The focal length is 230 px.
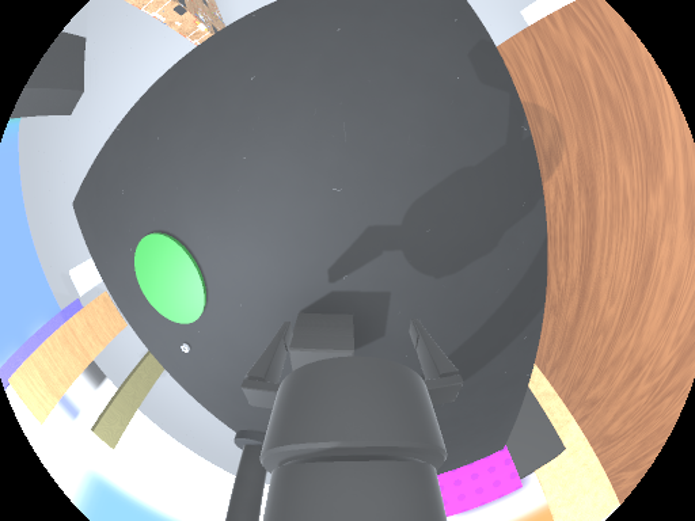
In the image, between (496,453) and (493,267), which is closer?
(493,267)

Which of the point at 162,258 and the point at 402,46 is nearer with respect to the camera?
the point at 402,46

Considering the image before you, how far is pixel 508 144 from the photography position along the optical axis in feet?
0.449

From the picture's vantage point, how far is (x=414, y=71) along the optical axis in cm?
12.0

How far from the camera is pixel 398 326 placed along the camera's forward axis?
19.8 cm

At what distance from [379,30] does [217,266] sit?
231mm

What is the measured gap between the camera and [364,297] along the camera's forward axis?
0.186 metres

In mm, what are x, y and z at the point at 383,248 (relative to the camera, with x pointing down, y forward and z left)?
(-9, 170, -27)

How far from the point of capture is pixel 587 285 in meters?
0.313

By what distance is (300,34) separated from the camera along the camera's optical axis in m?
0.107

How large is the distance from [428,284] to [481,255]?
54 mm

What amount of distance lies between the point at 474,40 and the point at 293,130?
0.172 metres

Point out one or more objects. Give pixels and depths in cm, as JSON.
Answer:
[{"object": "block", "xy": [321, 338], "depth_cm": 16.0}, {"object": "coaster", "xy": [170, 278], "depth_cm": 17.5}]

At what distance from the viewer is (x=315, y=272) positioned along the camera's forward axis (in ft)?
0.580

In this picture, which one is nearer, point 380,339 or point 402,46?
point 402,46

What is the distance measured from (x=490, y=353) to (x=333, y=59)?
1.075 ft

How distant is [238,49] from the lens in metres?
0.108

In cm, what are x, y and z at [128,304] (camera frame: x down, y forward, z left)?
(5.7, 19.3, 28.2)
